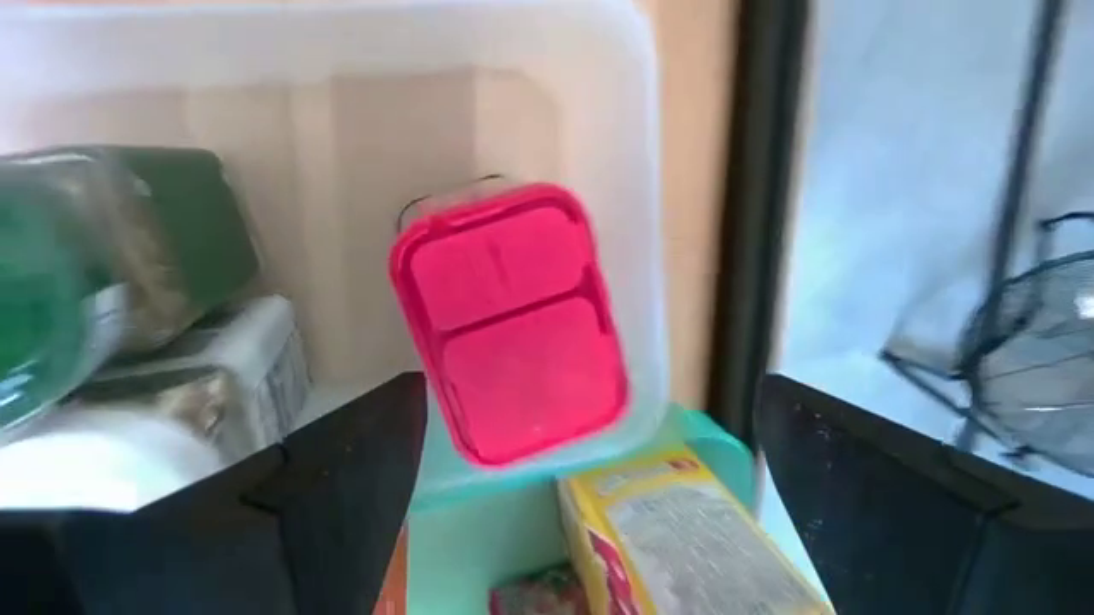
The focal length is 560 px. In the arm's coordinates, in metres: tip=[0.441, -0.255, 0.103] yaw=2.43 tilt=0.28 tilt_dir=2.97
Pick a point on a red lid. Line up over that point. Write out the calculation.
Red lid: at (496, 272)
Spot straight below the gripper: (560, 354)
Gap right in the image ≈ -0.016 m
Gap up in the image ≈ 0.020 m
Image right, in the arm's axes = (cos(yaw), sin(yaw)) = (cos(2.43), sin(2.43)) = (-0.757, 0.653)
Image up, in the arm's axes = (-sin(yaw), cos(yaw)) = (-0.653, -0.757)
Move = gap right · image right + gap up · image up = -0.016 · (-0.757, 0.653) + 0.020 · (-0.653, -0.757) = (-0.001, -0.026) m
New position = tip + move = (0.441, -0.255) + (-0.001, -0.026) = (0.440, -0.281) m
Length of the move = √((-0.001)² + (-0.026)²) = 0.026 m
Lined up before moving (within 0.02 m)? 0.026 ≥ 0.02, so no
